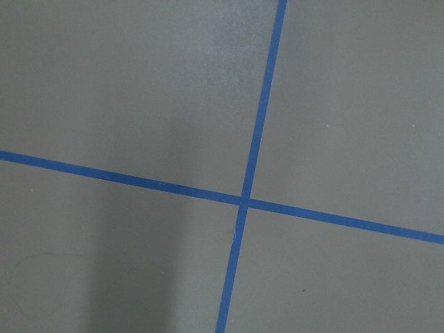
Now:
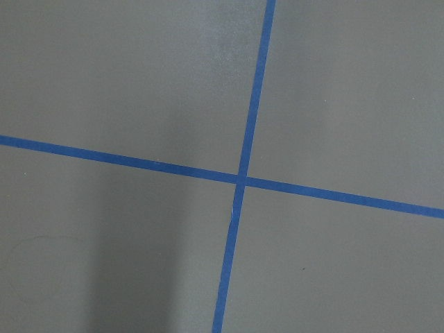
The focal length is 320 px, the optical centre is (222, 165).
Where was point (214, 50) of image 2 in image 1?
[221, 74]
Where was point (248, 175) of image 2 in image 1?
[251, 197]
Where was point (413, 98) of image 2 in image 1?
[414, 125]
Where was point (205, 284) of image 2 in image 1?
[206, 304]
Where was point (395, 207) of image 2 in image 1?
[393, 231]
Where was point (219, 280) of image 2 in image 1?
[220, 300]
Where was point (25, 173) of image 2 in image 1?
[31, 190]
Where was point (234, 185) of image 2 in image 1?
[237, 207]
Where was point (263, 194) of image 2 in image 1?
[265, 216]
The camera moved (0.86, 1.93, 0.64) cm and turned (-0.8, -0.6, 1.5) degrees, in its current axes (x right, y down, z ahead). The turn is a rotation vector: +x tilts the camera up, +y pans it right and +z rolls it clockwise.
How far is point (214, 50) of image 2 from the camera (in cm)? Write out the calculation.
Same point in image 1: (221, 74)
Lens distortion: small
Without the rotation = (221, 74) rotated by (0.8, 0.6, -1.5) degrees = (222, 69)
Parallax in y = 69 - 50 = 19 px
Pixels from centre = 69 - 165 = -96 px
Depth = (focal length * move down - pixels from centre * move ahead) / parallax = (320 * 1.93 - (-96) * 0.64) / 19 = (617.6 - (-61.44)) / 19 = 679.04 / 19 = 35.7 cm
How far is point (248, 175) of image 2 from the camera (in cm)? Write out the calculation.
Same point in image 1: (251, 197)
Lens distortion: small
Without the rotation = (251, 197) rotated by (0.8, 0.6, -1.5) degrees = (255, 192)
Parallax in y = 192 - 175 = 17 px
Pixels from centre = 192 - 165 = 27 px
Depth = (focal length * move down - pixels from centre * move ahead) / parallax = (320 * 1.93 - 27 * 0.64) / 17 = (617.6 - 17.28) / 17 = 600.32 / 17 = 35.3 cm
